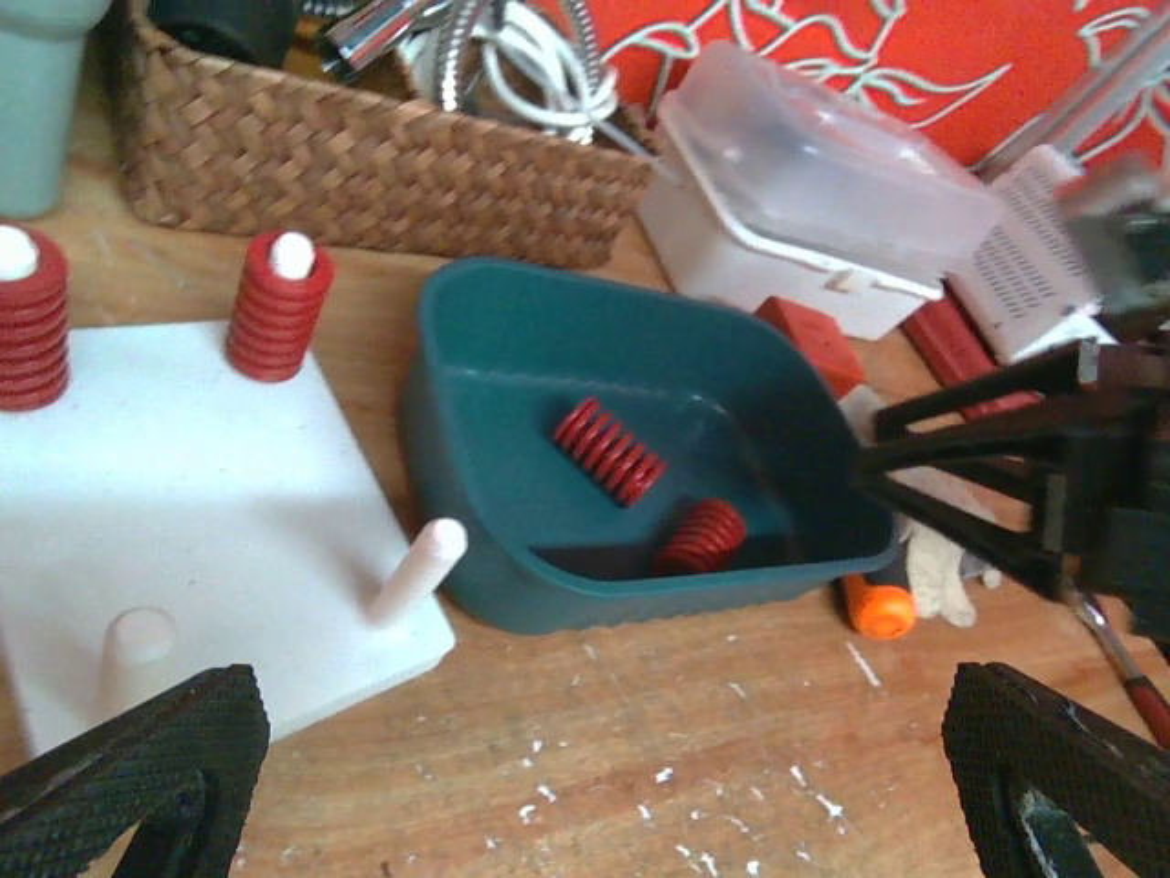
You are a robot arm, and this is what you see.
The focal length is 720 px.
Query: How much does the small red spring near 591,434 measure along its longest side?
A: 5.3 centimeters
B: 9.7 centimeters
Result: A
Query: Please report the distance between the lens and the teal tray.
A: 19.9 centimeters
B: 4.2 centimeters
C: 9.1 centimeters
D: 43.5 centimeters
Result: D
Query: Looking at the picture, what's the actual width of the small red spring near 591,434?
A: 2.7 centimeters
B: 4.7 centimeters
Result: A
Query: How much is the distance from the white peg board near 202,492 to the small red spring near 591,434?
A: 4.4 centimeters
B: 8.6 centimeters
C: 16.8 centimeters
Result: C
